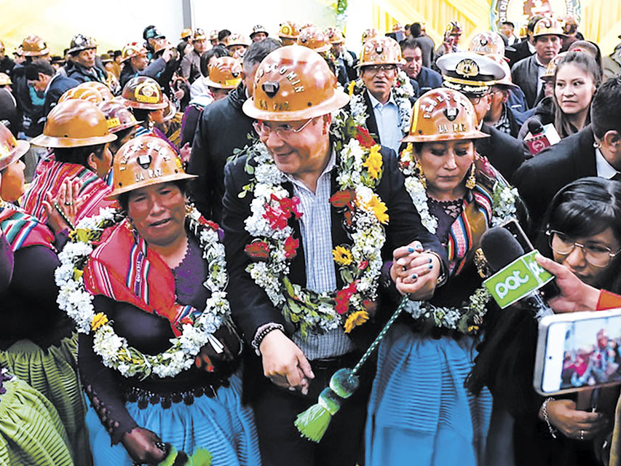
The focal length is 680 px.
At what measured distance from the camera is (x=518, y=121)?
6.06 meters

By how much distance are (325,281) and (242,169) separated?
0.56 meters

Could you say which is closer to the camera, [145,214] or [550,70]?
[145,214]

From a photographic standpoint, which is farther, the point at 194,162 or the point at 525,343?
the point at 194,162

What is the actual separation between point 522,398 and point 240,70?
14.8 feet

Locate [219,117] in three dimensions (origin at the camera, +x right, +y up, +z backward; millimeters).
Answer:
(-568, 721, -4257)

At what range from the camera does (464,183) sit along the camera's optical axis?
3068mm

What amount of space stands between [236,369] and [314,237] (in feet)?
2.07

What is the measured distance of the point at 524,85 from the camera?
25.3 feet

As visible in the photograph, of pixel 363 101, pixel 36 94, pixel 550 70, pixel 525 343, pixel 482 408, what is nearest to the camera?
pixel 525 343

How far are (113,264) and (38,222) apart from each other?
0.73 m

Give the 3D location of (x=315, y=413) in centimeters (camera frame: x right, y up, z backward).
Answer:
(2, -67, -251)

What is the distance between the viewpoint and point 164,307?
8.42ft

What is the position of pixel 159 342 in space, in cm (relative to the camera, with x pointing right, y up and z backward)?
(-57, -41, -255)

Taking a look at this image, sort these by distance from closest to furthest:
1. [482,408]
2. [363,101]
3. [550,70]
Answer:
1. [482,408]
2. [363,101]
3. [550,70]

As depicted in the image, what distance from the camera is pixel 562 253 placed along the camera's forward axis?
2435 millimetres

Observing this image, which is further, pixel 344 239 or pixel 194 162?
pixel 194 162

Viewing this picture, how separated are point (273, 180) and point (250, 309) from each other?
20.2 inches

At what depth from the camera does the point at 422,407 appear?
283 centimetres

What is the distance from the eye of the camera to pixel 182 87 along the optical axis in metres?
10.3

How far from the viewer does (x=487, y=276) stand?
286cm

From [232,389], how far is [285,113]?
1120 mm

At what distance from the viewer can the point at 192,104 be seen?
5.90 m
